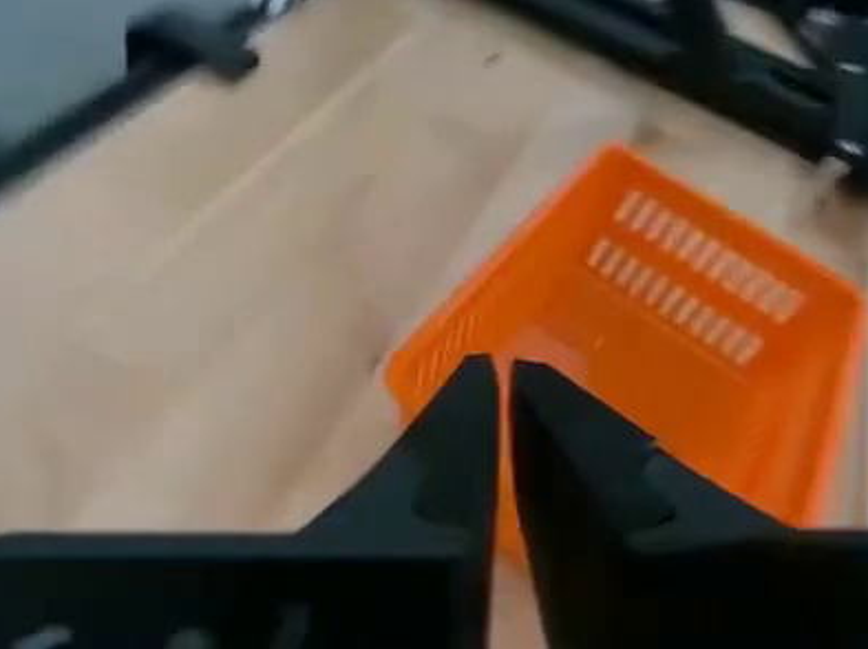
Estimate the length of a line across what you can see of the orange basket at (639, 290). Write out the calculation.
Real span ≈ 12.5 cm
Opposite edges: (476, 274), (856, 376)
Span in pixels = √((856 - 476)² + (376 - 274)²) = 393 px
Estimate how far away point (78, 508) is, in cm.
19.7
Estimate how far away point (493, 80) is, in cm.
39.0
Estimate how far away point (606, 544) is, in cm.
6.5
